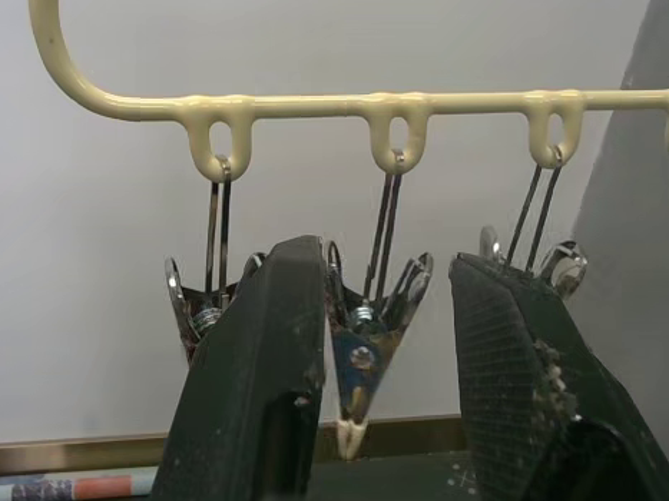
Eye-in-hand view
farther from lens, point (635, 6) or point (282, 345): Point (635, 6)
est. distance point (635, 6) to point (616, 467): 807mm
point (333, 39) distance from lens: 644mm
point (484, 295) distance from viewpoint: 86mm
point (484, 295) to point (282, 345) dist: 35mm
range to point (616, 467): 61mm
